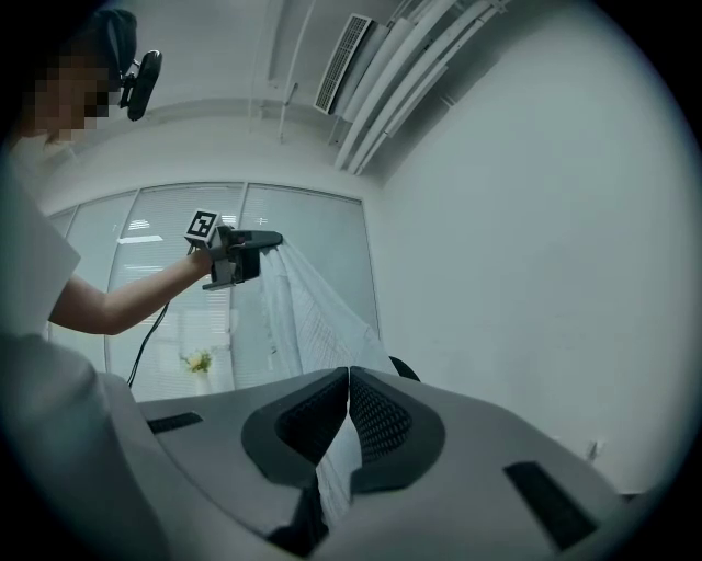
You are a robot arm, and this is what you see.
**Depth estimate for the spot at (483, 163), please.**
about 751 mm

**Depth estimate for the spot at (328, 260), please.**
about 1327 mm

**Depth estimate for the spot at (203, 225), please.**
about 256 mm

